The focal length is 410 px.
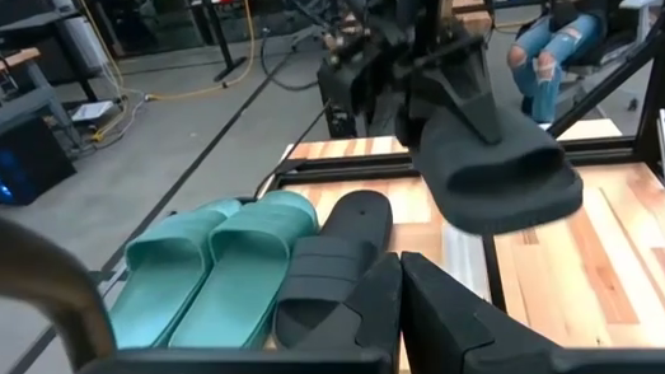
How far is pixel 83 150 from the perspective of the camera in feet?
11.221

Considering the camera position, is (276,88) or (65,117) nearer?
(65,117)

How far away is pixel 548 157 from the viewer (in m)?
0.281

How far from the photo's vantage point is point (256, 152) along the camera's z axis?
9.670 ft

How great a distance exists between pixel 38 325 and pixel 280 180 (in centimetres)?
175.3

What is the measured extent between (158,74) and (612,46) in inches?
183.84

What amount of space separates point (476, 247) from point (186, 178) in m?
2.618

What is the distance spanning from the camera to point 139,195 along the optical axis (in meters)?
2.737

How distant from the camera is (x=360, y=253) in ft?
1.261

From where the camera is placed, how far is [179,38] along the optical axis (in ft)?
17.328

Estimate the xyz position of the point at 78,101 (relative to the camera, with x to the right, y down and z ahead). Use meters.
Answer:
(-2.478, -0.837, 4.223)

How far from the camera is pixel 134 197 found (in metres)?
2.719

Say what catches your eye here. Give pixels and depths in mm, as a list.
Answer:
- table [603, 246]: 596 mm

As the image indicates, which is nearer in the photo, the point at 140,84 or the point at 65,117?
the point at 65,117

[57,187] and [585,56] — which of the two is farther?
[57,187]

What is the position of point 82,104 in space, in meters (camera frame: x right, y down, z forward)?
(-2.289, -0.750, 3.957)

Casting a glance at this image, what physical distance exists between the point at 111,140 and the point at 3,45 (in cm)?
98.9

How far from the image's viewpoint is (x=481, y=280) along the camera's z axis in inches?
16.08
